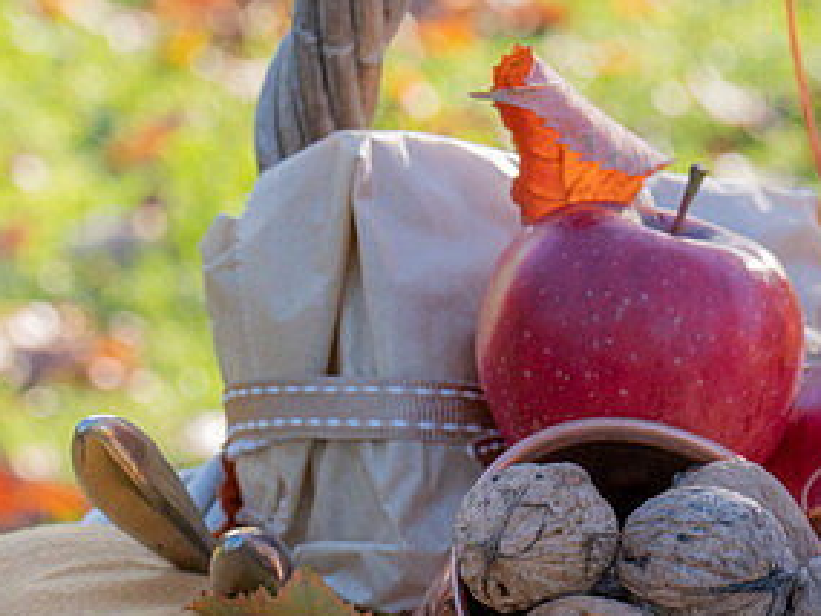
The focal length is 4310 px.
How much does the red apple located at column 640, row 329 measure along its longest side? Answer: About 2.9 in.
